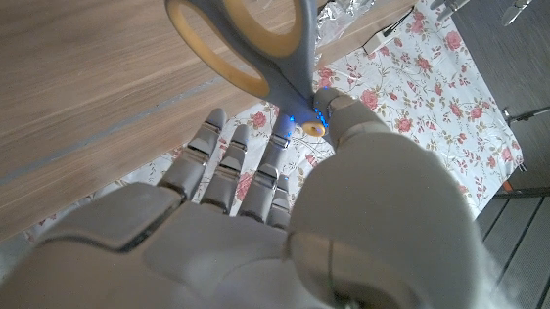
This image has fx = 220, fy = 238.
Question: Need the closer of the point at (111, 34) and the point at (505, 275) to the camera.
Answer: The point at (111, 34)

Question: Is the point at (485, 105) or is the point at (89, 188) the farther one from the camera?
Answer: The point at (485, 105)

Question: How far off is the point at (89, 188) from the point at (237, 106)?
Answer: Approx. 0.395 m

